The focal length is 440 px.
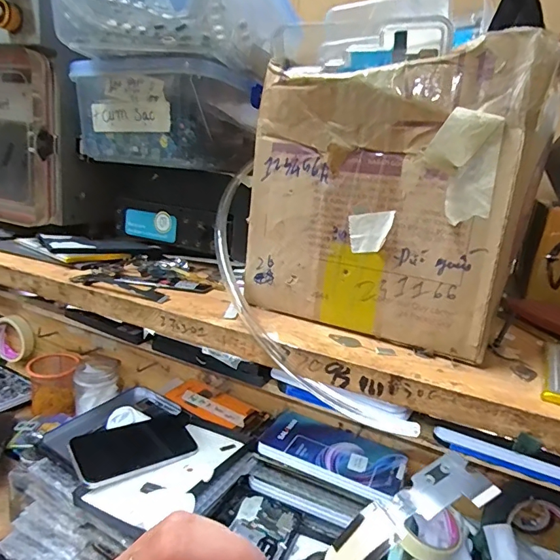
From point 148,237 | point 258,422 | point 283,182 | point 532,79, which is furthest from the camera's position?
point 258,422

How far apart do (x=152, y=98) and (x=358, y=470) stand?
47.2cm

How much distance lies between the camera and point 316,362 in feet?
0.84

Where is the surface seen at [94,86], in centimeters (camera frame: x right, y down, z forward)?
(-16.1, -16.7, 37.8)

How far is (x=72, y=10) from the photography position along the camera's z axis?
1.068 ft

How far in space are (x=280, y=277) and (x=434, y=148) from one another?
0.426 feet

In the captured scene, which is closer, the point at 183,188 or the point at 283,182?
the point at 283,182

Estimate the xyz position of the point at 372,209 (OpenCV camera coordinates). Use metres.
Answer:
(0.056, -0.043, 0.265)

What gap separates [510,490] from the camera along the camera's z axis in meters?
0.50

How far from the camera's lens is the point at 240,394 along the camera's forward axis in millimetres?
696

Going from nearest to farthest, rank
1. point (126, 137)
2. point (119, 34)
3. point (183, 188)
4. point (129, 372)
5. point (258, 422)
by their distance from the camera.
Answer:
point (119, 34), point (126, 137), point (183, 188), point (258, 422), point (129, 372)

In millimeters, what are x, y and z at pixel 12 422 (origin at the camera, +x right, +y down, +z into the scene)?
(-436, 233, 711)

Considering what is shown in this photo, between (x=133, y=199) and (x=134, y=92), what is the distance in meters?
0.15

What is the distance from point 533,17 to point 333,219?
162mm

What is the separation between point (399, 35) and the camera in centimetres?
24.6

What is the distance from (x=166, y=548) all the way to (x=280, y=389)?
0.43m

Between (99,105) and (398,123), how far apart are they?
26.7 cm

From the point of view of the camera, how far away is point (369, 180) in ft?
0.86

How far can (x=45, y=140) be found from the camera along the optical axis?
395 mm

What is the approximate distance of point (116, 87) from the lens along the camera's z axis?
366 mm

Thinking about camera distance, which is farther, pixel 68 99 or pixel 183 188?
pixel 183 188

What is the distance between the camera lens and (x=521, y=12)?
0.24 m

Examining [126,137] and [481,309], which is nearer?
[481,309]
